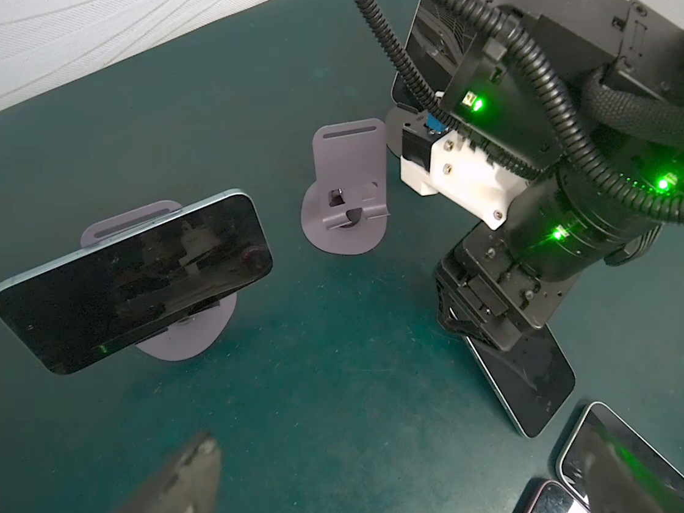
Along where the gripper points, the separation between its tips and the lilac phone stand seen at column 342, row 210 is 10 inches.
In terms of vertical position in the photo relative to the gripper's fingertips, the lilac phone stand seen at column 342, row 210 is further up.
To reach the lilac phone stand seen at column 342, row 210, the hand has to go left.
